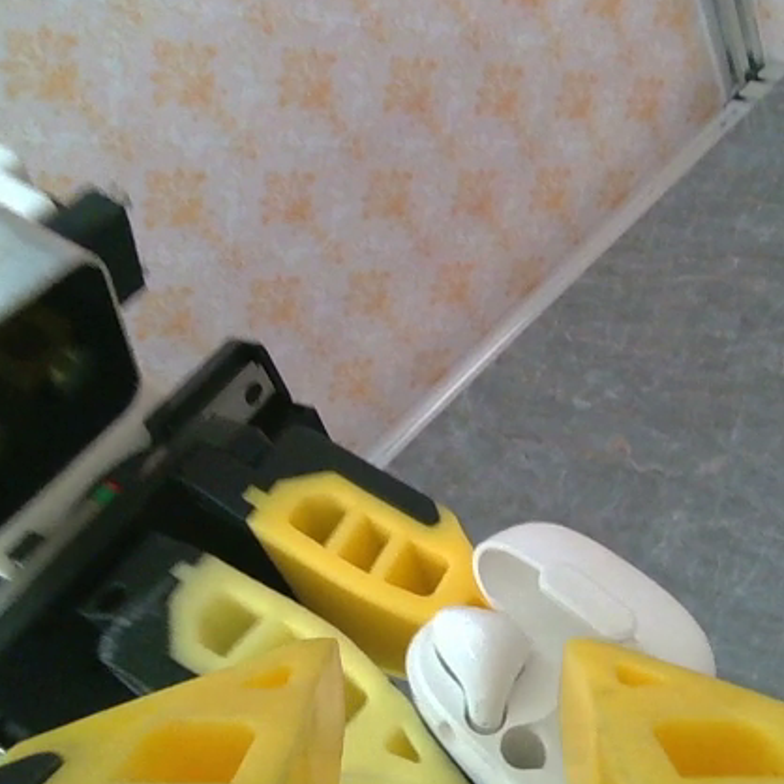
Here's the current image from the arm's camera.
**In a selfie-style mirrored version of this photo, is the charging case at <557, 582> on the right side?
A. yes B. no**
B

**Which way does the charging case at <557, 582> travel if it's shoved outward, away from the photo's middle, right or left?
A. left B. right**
B

